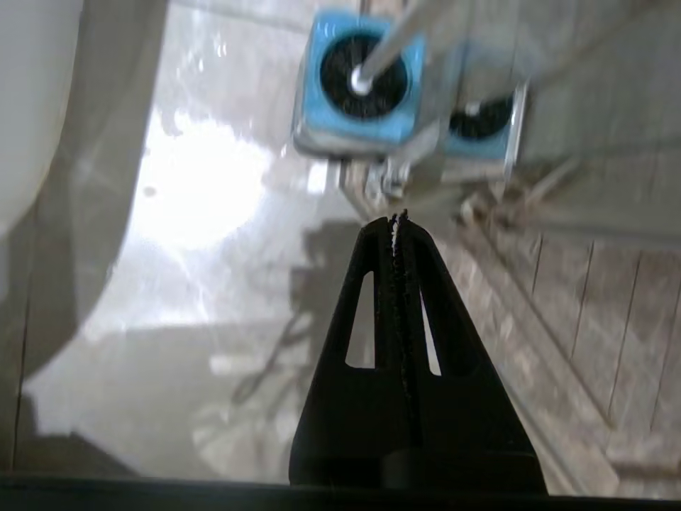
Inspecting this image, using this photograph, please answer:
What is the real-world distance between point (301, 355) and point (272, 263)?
0.399 ft

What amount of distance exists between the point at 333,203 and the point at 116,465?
0.403m

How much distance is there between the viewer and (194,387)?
55.4 cm

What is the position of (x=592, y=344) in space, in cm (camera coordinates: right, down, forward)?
(34.5, 12.2, 62.0)

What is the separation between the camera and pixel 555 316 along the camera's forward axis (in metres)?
0.610

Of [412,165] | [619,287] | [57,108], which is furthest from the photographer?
[619,287]

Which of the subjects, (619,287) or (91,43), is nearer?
(91,43)

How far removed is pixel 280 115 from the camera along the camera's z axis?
54.2 cm

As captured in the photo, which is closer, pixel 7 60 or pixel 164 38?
pixel 7 60

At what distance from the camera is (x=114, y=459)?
0.538 meters

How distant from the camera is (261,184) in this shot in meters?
0.547

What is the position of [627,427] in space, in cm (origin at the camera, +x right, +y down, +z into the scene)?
(39.9, 24.0, 62.7)

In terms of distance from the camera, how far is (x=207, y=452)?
55.8cm

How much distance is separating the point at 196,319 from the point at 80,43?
33.7 cm

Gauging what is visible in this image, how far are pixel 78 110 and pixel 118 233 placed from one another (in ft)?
0.470

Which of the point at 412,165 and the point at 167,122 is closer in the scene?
the point at 412,165

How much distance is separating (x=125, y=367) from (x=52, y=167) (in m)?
0.244

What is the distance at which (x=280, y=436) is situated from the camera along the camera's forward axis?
0.572 m

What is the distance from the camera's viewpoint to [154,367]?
0.547 m

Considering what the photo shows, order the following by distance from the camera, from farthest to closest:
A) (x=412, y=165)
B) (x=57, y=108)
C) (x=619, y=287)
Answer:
(x=619, y=287), (x=57, y=108), (x=412, y=165)

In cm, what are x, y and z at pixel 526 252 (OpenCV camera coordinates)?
(24.2, -0.5, 59.4)

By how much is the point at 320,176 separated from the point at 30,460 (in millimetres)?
469

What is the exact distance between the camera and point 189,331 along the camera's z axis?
0.550 metres
